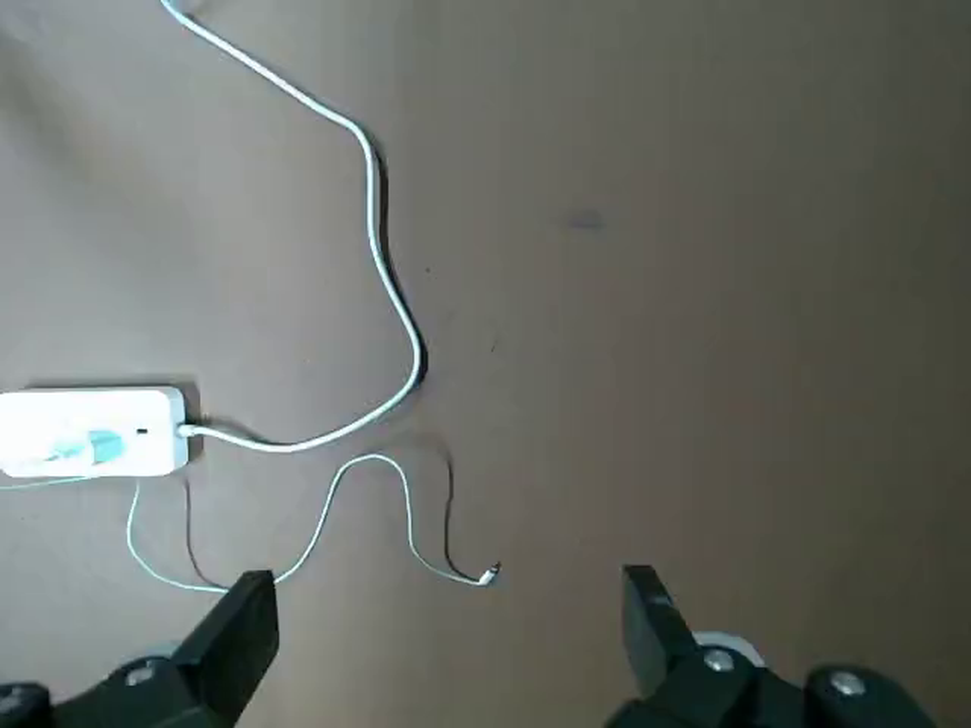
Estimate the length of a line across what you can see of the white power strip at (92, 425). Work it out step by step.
Physical span ≈ 9.0 cm
Edge pixels: (92, 388), (94, 476)
Span in pixels = √((94 − 92)² + (476 − 388)²) = 88 px
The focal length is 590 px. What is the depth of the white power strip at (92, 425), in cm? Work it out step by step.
Distance from the camera = focal length × physical span / span in pixels = 590 × 9.0 / 88 = 60.3 cm
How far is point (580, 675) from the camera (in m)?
0.631
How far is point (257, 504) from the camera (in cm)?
61.9
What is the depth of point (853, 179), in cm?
56.3
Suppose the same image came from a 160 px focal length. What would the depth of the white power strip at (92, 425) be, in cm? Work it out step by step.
Distance from the camera = focal length × physical span / span in pixels = 160 × 9.0 / 88 = 16.4 cm
